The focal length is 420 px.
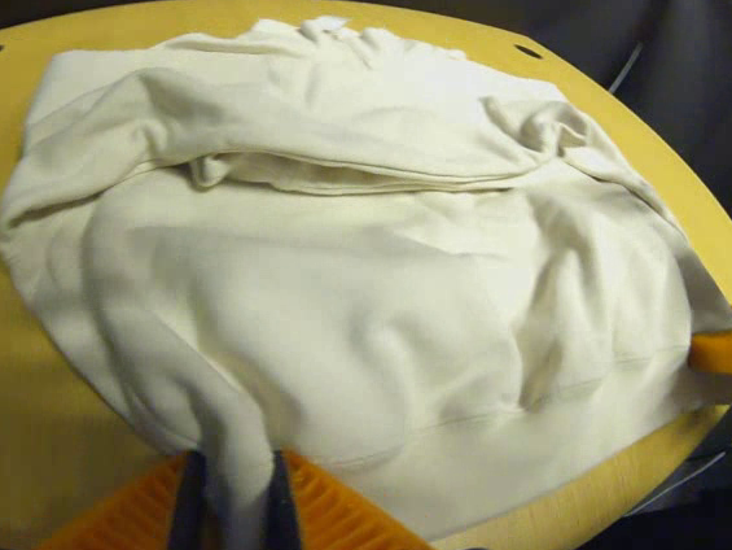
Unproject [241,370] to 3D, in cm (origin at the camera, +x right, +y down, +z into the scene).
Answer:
(-4.0, 3.6, 13.0)

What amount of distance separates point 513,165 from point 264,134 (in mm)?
156

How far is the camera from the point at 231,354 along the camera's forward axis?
5.17 inches

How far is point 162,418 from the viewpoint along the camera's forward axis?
0.388 ft

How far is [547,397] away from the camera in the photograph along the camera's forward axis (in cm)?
16.6

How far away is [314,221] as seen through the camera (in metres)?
0.194

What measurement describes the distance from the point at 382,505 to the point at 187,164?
19.3 centimetres

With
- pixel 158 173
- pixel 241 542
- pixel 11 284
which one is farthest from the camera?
pixel 158 173

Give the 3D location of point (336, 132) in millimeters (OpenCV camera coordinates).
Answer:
(-12, -83, 204)

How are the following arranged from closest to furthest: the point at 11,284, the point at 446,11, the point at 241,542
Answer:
the point at 241,542, the point at 11,284, the point at 446,11

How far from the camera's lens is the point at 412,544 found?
0.261 feet

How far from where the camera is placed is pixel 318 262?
0.164m

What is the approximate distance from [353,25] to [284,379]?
20.01 inches

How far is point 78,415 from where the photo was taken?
11.8 cm

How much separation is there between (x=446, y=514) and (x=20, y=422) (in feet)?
0.547

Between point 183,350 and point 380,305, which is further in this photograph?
point 380,305

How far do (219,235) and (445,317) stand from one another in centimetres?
9.9

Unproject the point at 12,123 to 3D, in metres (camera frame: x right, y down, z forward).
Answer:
(-0.253, -0.140, 0.210)

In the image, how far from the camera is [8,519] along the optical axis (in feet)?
0.274

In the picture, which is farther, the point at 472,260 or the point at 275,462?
the point at 472,260

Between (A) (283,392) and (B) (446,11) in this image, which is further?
(B) (446,11)

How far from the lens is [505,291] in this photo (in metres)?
0.195

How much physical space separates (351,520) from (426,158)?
0.195 meters
